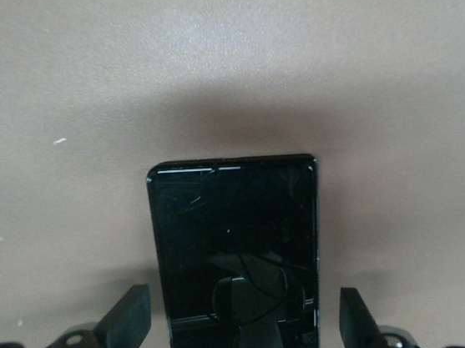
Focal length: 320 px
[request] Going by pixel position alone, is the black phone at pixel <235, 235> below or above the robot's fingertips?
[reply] above
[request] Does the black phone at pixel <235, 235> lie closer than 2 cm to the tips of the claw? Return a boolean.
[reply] false
